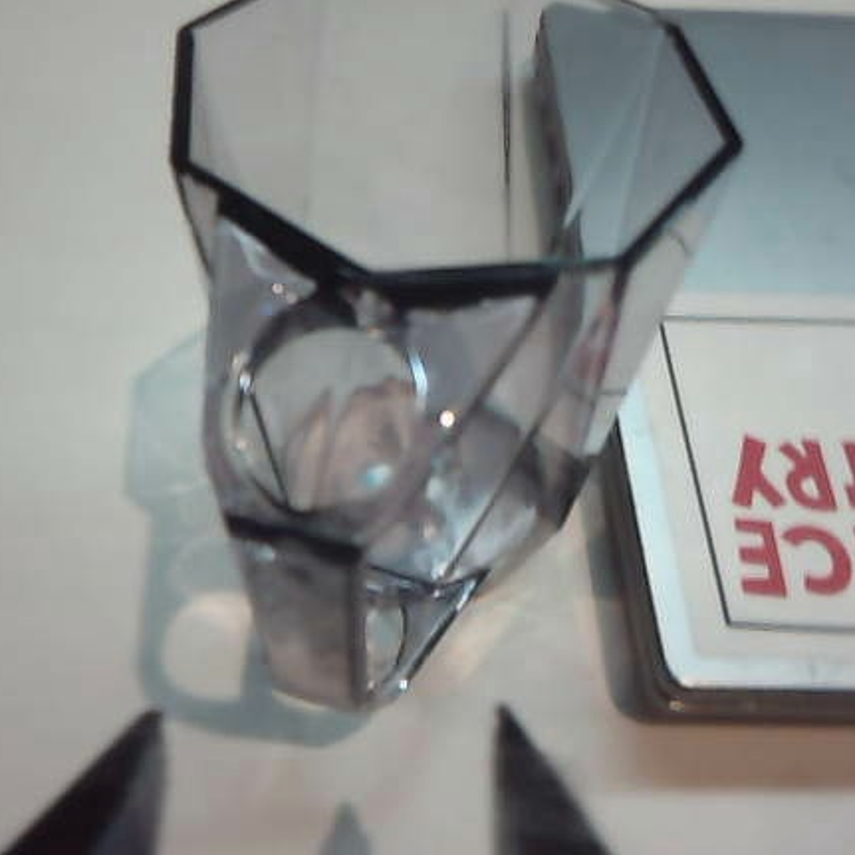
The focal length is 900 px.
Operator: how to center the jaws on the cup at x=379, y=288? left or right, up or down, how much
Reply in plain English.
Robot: Slide 0.5 cm to the right and 3.8 cm up.
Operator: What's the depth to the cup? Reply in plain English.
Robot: About 10.4 cm.
